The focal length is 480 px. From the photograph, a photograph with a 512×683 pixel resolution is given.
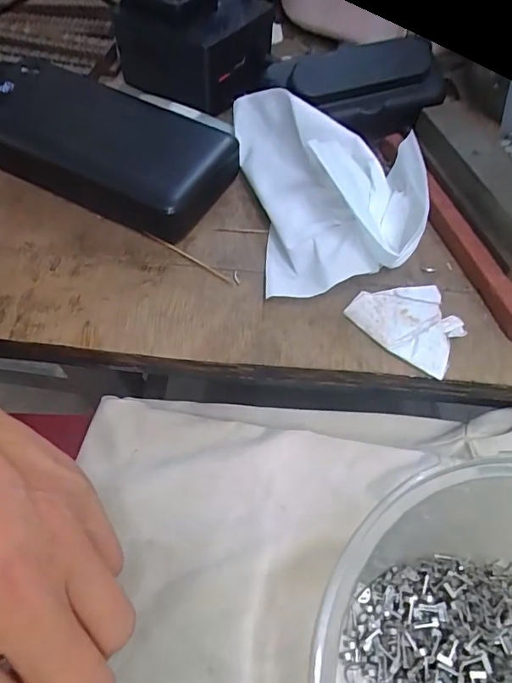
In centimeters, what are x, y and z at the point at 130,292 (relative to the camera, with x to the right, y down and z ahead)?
(-6.2, -2.4, 23.7)

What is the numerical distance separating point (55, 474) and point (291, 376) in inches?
4.37

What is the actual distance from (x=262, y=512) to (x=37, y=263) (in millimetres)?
164

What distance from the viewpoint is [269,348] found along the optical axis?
225mm

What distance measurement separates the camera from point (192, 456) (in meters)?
0.223

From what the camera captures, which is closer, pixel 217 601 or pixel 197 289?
pixel 217 601

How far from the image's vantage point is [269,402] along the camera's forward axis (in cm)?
24.4

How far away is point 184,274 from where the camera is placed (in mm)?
246

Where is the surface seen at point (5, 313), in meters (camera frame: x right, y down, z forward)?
(-0.119, -0.014, 0.228)

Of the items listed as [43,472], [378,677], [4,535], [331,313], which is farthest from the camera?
[331,313]

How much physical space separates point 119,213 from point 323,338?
127mm

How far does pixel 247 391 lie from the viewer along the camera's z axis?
239mm

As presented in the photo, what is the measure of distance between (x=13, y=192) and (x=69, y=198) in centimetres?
3.2

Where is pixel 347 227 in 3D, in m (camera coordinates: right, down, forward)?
(0.046, -0.058, 0.245)

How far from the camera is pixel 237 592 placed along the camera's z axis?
0.615 ft

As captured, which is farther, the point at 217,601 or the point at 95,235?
the point at 95,235

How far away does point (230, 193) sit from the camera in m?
0.278

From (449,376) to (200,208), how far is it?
0.161m

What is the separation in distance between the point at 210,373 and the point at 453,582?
0.449ft

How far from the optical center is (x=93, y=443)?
8.88 inches

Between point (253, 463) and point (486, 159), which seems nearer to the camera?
point (253, 463)

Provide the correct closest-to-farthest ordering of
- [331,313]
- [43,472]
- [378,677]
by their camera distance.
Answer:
[43,472], [378,677], [331,313]

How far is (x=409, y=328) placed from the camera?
22.7 centimetres
